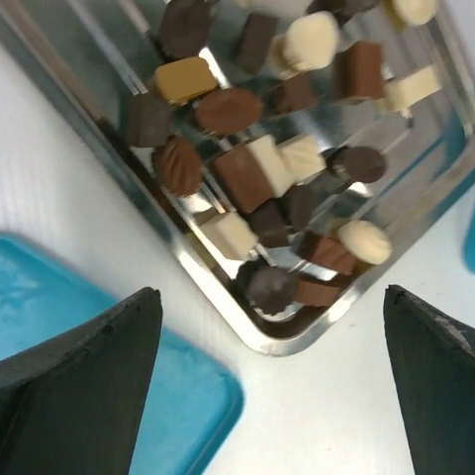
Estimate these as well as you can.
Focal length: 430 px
1. Which half, top or bottom, does the tray at <79, 44> occupy after the frame is given a three-quarter turn anticlockwise?
Top.
2. Would panning the wrist camera slightly left bring the tray at <79, 44> nearer the image centre?
Yes.
